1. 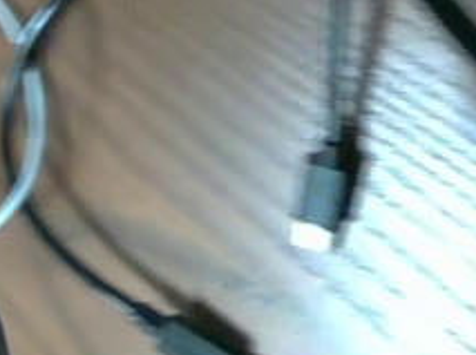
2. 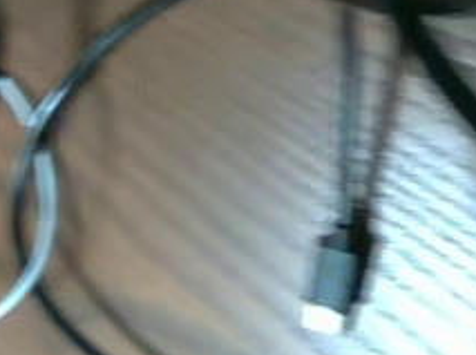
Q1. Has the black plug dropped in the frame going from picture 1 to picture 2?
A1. Yes.

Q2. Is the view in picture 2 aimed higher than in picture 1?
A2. Yes.

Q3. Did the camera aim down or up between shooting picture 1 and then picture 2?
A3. Up.

